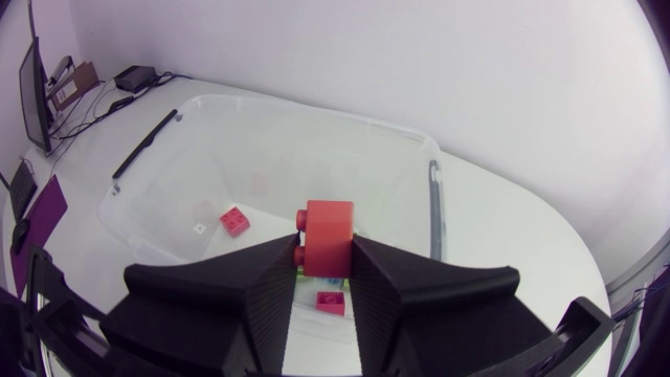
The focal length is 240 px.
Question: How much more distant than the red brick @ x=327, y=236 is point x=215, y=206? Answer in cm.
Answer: 23.2 centimetres.

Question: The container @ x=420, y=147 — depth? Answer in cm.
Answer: 21.8 centimetres.

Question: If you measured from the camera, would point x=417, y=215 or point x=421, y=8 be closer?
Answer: Point x=417, y=215.

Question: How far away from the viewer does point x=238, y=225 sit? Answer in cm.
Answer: 31.6 centimetres.

